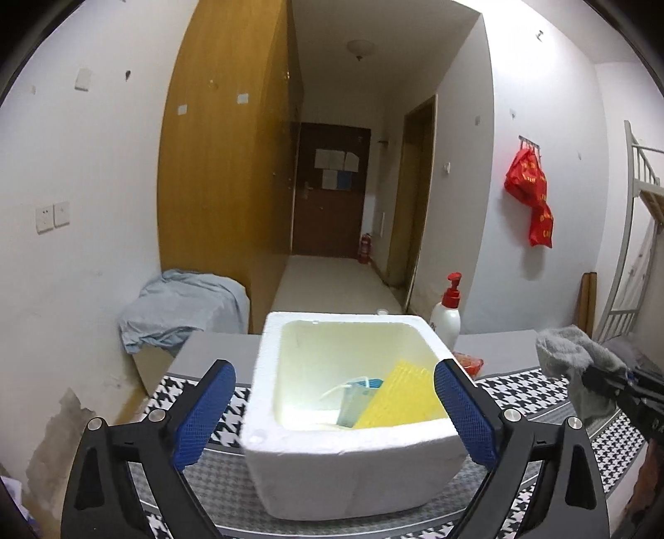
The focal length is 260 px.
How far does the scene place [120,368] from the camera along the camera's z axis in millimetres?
866

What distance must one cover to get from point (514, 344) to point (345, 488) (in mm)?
602

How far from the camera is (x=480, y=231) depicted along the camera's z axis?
4.150ft

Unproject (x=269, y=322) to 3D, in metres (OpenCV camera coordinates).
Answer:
(-0.066, 0.035, 0.255)

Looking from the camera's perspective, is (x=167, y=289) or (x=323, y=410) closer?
(x=323, y=410)

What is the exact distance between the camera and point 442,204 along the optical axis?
170.9cm

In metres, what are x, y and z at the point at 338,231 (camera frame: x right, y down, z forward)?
(0.069, -0.875, 3.835)

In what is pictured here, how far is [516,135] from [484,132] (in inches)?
8.30

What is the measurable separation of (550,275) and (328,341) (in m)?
1.94

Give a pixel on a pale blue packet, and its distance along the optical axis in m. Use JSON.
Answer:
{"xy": [357, 400], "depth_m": 0.241}

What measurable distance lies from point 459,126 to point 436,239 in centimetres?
88.8

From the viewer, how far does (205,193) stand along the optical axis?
1167mm

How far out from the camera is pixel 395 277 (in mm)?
2963

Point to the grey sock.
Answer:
(569,353)

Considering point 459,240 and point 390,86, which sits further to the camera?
point 390,86

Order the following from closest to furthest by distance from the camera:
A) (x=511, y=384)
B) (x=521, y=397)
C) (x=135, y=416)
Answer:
(x=521, y=397) → (x=511, y=384) → (x=135, y=416)

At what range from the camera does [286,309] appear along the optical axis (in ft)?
7.33

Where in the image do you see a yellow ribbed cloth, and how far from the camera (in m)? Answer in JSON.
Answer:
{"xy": [403, 398], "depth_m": 0.197}

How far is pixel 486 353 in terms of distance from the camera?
0.50m

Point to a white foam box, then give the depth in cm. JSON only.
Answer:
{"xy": [345, 469], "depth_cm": 13.1}

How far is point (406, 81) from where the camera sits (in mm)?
2176
